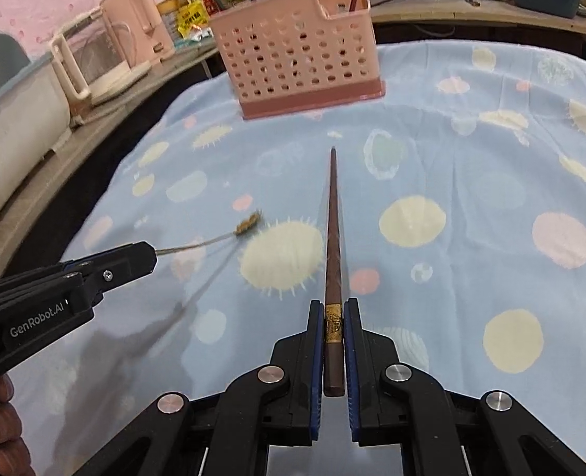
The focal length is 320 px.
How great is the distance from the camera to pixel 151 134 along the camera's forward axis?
473 mm

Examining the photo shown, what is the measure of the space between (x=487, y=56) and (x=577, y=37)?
53.1cm

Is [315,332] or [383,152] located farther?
[383,152]

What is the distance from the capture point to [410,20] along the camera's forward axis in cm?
54.4

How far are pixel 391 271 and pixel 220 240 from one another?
0.456 feet

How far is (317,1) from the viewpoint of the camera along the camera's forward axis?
0.886ft

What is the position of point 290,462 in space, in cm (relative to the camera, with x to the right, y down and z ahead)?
(-0.5, 11.2, 13.5)

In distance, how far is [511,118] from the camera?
245mm

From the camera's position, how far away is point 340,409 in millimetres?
147

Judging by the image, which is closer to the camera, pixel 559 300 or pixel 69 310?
pixel 69 310

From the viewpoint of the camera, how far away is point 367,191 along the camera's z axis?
9.61 inches

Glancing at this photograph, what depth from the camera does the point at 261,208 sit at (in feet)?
0.89

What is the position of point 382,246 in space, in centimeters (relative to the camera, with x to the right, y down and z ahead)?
(5.8, 0.5, 20.7)

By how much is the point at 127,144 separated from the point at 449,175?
2.272ft

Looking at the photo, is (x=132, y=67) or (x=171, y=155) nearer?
(x=171, y=155)

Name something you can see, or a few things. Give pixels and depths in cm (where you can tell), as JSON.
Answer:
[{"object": "long dark brown chopstick", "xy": [333, 225]}, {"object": "pink perforated utensil basket", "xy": [296, 58], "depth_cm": 32.5}]

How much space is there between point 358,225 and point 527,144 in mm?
163

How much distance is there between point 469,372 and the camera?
0.445 ft
